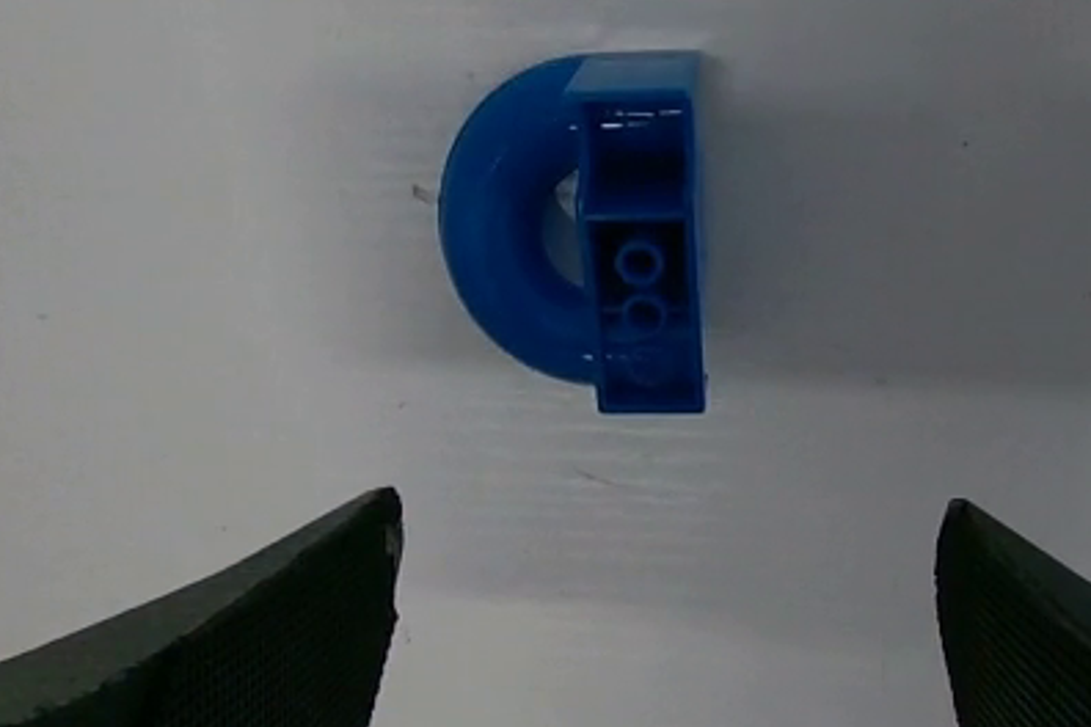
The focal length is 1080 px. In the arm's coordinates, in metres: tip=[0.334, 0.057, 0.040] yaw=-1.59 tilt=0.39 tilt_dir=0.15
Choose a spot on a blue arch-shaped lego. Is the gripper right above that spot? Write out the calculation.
Blue arch-shaped lego: at (590, 232)
Spot straight below the gripper: (689, 391)
Offset right in the image ≈ -0.011 m
Offset up in the image ≈ 0.036 m
Image right, in the arm's axes = (cos(yaw), sin(yaw)) = (cos(-1.59), sin(-1.59)) = (-0.019, -1.000)
Image up, in the arm's axes = (-sin(yaw), cos(yaw)) = (1.000, -0.019)
Move = offset right * image right + offset up * image up = -0.011 * (-0.019, -1.000) + 0.036 * (1.000, -0.019) = (0.036, 0.010) m
New position = tip + move = (0.334, 0.057) + (0.036, 0.010) = (0.370, 0.067) m
Distance to move = sqrt(0.036^2 + 0.010^2) = 0.037 m
Lined up (within 0.02 m)? 0.037 >= 0.02, so no
